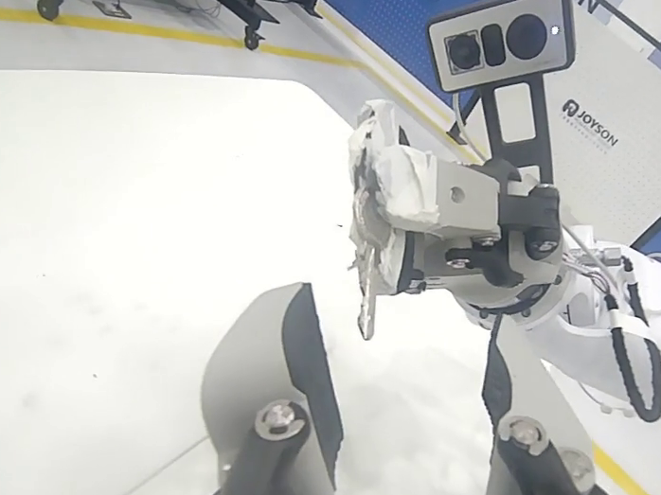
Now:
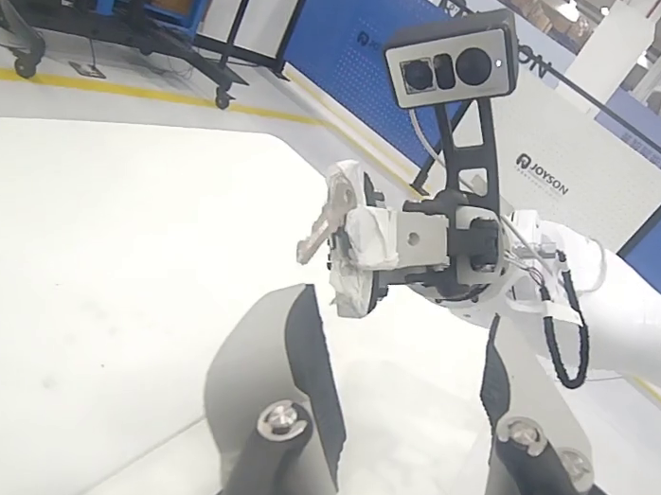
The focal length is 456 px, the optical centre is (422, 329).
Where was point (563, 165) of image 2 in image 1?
[614, 112]
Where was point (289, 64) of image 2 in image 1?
[321, 0]
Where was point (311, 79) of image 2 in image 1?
[344, 16]
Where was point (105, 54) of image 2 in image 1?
out of view
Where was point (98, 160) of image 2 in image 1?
[103, 116]
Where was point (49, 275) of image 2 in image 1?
[43, 261]
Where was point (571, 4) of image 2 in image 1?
out of view
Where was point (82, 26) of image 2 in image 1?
out of view
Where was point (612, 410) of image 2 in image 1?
hidden
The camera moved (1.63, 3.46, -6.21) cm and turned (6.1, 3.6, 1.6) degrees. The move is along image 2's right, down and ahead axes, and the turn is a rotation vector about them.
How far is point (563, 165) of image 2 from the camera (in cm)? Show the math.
In image 1: (614, 112)
Lens distortion: small
Without the rotation = (614, 112) rotated by (-6.1, -3.6, -1.6) degrees = (569, 169)
Disparity in x = 569 − 563 = 6 px, too small to triangulate
Estimated depth ≈ 292.3 cm
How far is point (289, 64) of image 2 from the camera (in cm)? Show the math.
In image 1: (321, 0)
Lens distortion: too large to triangulate
Estimated depth ≈ 357.7 cm
